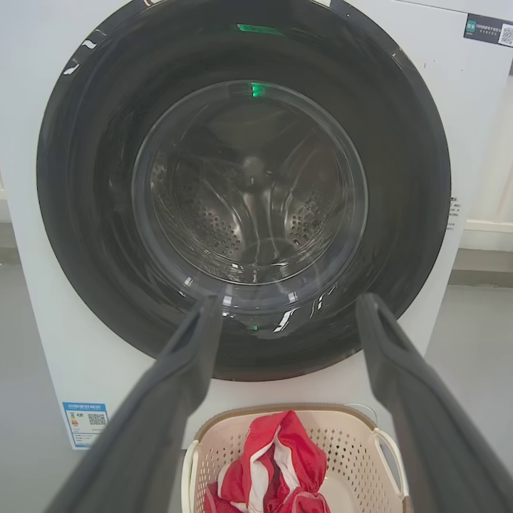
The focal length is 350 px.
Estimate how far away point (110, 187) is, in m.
0.405
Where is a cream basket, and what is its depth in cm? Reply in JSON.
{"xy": [360, 489], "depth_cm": 54.2}
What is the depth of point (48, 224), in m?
0.395
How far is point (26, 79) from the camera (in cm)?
36.0
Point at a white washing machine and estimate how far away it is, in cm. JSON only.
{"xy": [239, 137], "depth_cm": 42.7}
